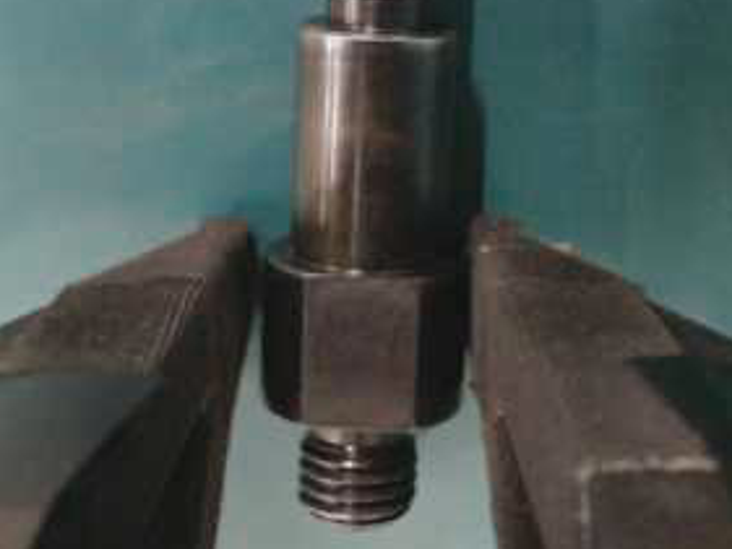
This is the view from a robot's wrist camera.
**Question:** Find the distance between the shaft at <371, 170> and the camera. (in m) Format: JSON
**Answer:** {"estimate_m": 0.155}

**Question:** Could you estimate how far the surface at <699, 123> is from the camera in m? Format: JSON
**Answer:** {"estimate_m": 0.150}

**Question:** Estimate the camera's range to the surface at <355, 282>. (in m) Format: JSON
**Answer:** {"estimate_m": 0.155}

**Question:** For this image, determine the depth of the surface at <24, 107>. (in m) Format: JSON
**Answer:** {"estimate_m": 0.149}

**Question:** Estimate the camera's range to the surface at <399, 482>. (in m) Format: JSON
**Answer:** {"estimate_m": 0.163}

